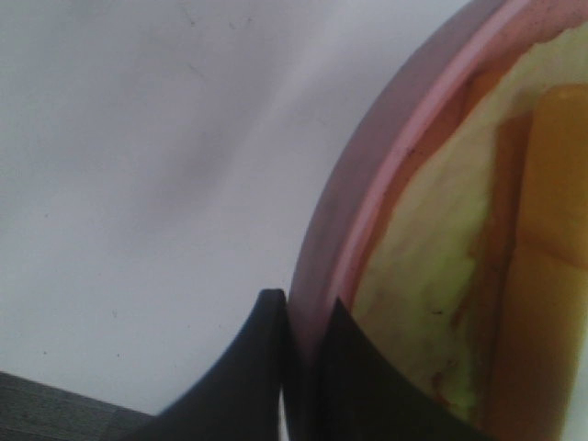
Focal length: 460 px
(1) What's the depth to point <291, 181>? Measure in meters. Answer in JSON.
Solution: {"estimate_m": 0.277}
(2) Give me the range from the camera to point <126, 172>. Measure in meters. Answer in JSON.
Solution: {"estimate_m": 0.226}
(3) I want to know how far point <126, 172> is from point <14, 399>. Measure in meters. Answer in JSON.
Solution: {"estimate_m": 0.120}
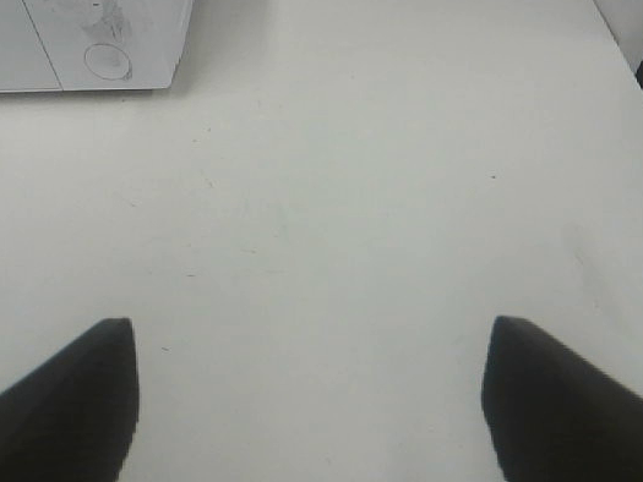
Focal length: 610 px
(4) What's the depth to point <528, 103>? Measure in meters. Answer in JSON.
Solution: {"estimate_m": 0.520}
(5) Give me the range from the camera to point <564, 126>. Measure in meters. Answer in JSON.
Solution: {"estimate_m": 0.502}
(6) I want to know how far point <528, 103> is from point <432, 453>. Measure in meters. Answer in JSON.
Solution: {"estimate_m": 0.311}
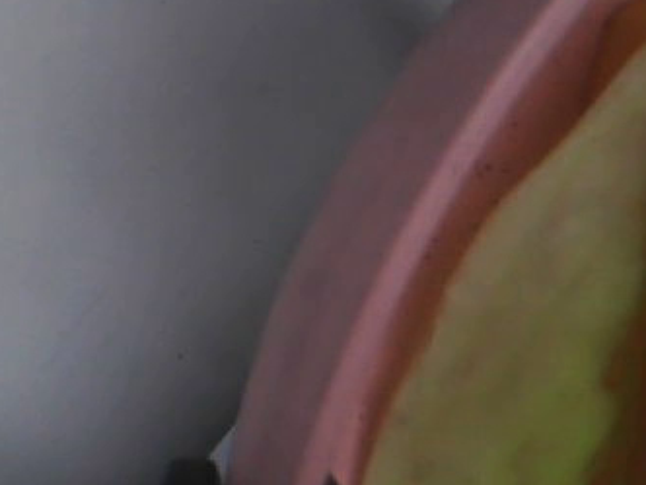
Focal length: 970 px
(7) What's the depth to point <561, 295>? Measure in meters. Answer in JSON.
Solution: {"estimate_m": 0.134}
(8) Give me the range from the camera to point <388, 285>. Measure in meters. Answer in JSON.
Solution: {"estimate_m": 0.098}
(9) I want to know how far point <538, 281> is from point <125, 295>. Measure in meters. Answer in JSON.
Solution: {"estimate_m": 0.129}
